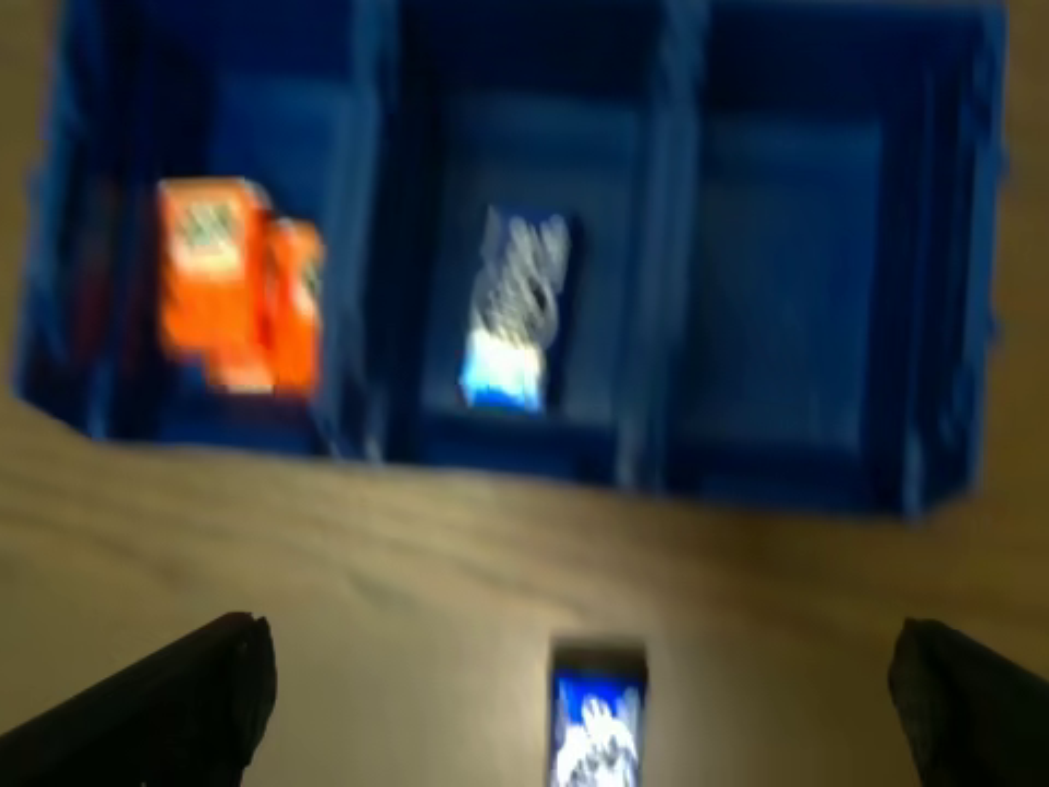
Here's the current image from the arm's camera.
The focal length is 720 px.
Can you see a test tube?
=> No.
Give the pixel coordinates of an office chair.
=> I'd need a view that shows the office chair, and this one doesn't.
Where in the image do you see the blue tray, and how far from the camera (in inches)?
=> <814, 287>, 12 inches
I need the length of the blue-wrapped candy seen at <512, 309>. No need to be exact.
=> 3 inches.
